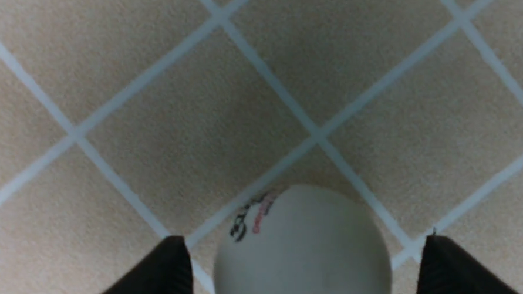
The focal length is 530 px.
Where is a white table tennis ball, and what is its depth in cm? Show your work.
Location: (304, 264)
Endpoints: (215, 266), (390, 266)
Apparent span = 390 - 215 = 175 px
Actual span ~ 3.7 cm
Distance from the camera = focal length * actual span / apparent span = 530 * 3.7 / 175 = 11.2 cm
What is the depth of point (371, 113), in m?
0.137
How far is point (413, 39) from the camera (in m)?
0.137
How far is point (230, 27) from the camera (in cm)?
13.4
